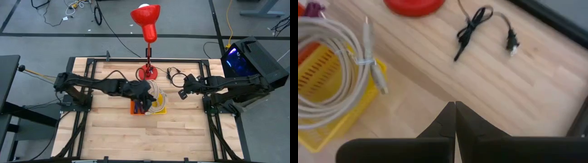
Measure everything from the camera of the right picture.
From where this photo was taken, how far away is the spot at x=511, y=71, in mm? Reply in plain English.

The range from the camera to the spot at x=511, y=71 is 287 mm.

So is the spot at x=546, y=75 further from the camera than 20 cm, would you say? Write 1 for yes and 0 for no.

1

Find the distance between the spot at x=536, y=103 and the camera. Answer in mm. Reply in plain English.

Measured from the camera, the spot at x=536, y=103 is 273 mm away.

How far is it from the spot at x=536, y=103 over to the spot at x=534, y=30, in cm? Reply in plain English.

The distance of the spot at x=536, y=103 from the spot at x=534, y=30 is about 15.6 cm.

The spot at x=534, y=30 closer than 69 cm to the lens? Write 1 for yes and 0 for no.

1

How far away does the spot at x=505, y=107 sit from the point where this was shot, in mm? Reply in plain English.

From where the picture was taken, the spot at x=505, y=107 is about 270 mm away.

